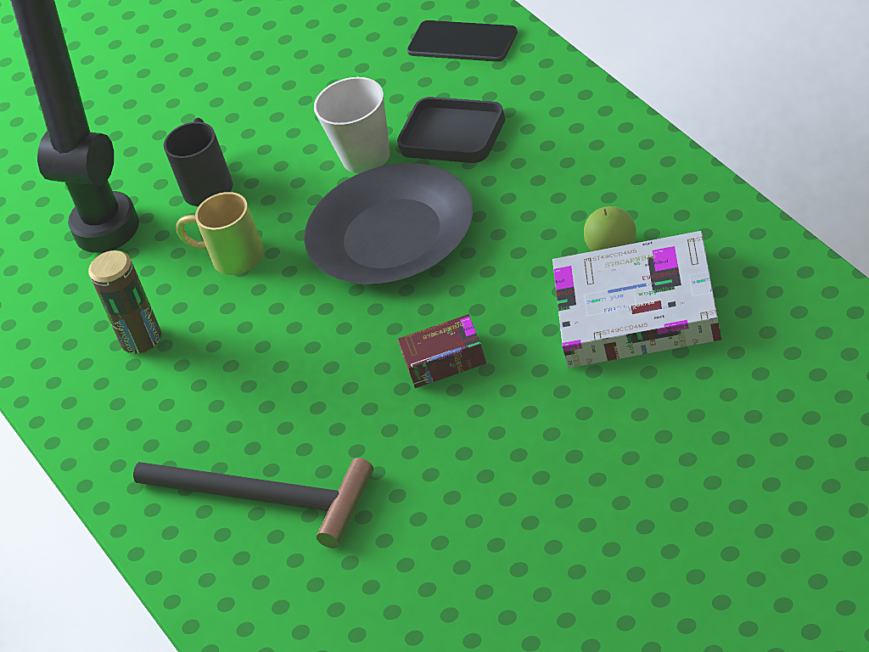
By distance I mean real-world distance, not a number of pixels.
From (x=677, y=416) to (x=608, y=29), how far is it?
1941 millimetres

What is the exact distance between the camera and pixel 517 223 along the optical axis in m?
2.998

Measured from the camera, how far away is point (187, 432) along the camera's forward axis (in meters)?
2.869

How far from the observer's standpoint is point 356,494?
8.913ft

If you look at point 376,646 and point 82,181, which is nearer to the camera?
point 376,646

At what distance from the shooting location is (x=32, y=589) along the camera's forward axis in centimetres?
387.6

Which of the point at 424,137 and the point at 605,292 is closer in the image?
the point at 605,292

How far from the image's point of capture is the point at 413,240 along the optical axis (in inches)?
118.55

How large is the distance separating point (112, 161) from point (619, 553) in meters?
0.894

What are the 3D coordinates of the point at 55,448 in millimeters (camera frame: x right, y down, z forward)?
(-452, 146, 2898)

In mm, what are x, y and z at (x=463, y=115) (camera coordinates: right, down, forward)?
(38, -273, 3159)

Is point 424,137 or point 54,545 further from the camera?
point 54,545

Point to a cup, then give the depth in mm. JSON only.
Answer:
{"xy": [355, 122], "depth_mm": 3050}

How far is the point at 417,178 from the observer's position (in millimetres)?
3074

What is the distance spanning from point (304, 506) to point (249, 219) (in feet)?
1.465

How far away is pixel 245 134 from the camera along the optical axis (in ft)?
10.612

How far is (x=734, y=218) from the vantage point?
2921mm

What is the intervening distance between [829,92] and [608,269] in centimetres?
155.9
